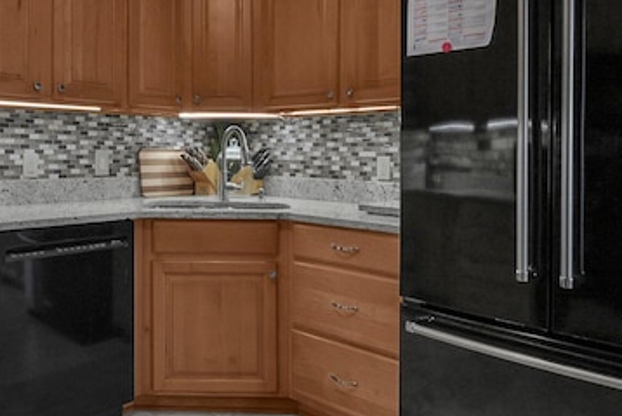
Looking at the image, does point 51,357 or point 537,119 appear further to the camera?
point 51,357

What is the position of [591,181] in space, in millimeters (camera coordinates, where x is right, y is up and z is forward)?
(690, 74, 1526)

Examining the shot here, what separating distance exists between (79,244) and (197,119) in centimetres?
135

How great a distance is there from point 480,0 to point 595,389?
107 centimetres

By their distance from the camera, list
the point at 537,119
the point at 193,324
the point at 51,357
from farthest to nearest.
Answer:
the point at 193,324 > the point at 51,357 > the point at 537,119

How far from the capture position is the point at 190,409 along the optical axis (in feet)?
8.67

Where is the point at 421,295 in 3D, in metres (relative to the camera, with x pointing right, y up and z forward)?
(0.34, -0.27, 1.89)

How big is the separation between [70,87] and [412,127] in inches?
63.2

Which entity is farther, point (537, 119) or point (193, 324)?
point (193, 324)

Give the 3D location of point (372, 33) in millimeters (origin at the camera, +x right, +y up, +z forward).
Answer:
(271, 781, 2519)

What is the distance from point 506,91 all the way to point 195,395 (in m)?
1.88

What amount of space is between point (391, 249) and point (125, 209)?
116 cm

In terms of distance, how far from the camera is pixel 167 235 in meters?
2.51

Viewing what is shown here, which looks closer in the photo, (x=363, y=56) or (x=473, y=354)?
(x=473, y=354)

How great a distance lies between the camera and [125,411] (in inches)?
101

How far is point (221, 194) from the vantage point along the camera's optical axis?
10.00ft

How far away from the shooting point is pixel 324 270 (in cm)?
243

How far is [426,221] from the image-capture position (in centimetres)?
182

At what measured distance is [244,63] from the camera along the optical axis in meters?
2.94

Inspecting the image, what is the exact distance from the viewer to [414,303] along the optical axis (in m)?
1.94

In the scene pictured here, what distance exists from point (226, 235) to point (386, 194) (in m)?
0.82

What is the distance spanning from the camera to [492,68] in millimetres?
1644

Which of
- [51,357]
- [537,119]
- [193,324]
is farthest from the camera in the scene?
[193,324]
